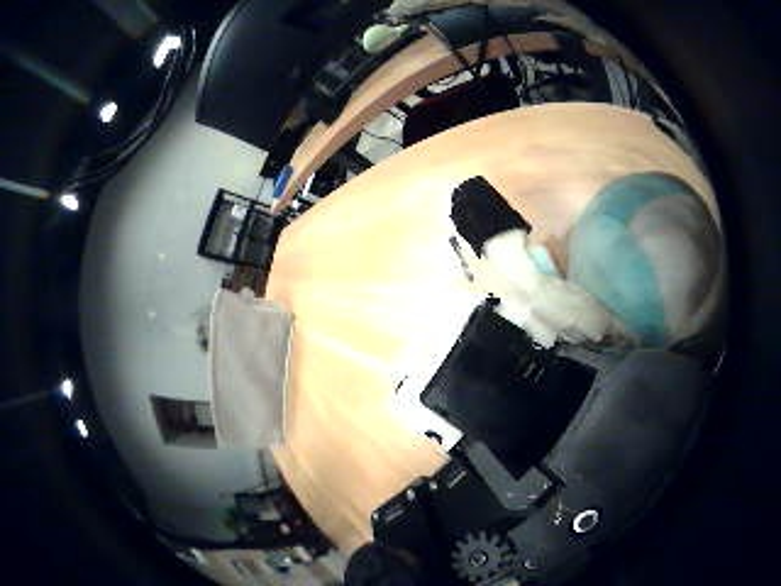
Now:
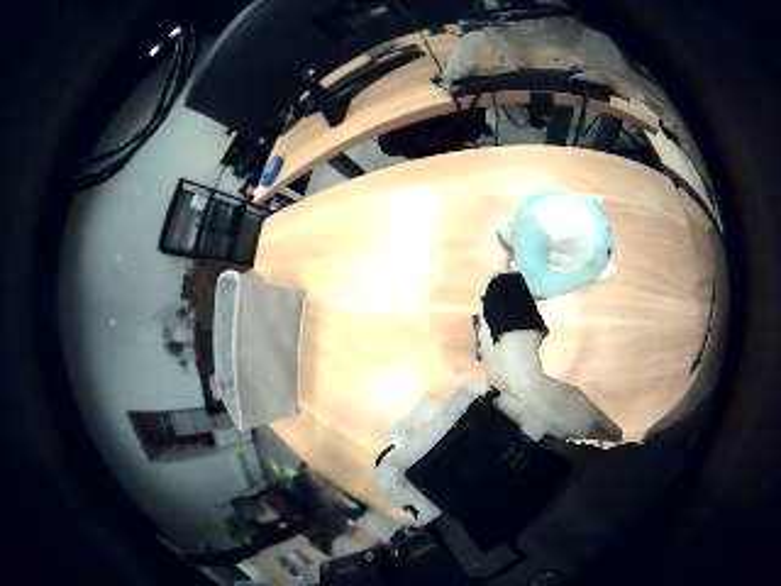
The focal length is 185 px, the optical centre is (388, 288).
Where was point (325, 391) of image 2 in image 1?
[302, 433]
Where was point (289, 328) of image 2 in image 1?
[272, 355]
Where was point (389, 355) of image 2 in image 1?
[357, 426]
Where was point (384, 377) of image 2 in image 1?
[351, 448]
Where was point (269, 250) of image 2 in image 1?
[280, 263]
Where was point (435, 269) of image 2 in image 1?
[430, 315]
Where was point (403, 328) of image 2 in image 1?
[376, 398]
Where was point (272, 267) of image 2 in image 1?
[278, 281]
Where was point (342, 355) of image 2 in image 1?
[316, 402]
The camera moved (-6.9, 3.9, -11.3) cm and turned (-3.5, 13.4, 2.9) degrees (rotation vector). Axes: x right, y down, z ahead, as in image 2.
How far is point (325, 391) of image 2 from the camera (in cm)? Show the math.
In image 1: (302, 433)
Lens distortion: too large to triangulate
Estimated depth ≈ 34.8 cm
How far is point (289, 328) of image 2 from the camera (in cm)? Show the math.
In image 1: (272, 355)
Lens distortion: too large to triangulate
Estimated depth ≈ 37.5 cm
